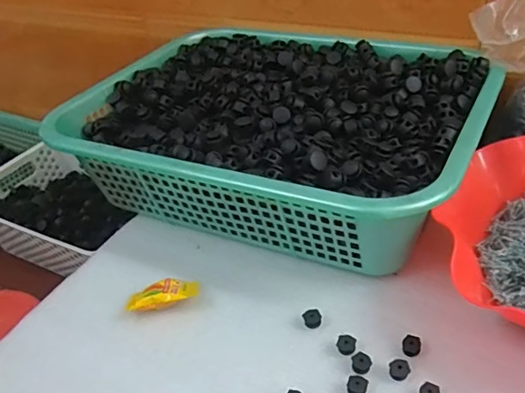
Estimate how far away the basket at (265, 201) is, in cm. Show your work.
Opposite edges: (46, 114), (462, 181)
Actual size ≈ 42.9 cm
Size in pixels = √((462 − 46)² + (181 − 114)²) = 421 px
Focal length ≈ 500 px
Depth = focal length × actual size ÷ size in pixels = 500 × 42.9 ÷ 421 = 51.0 cm
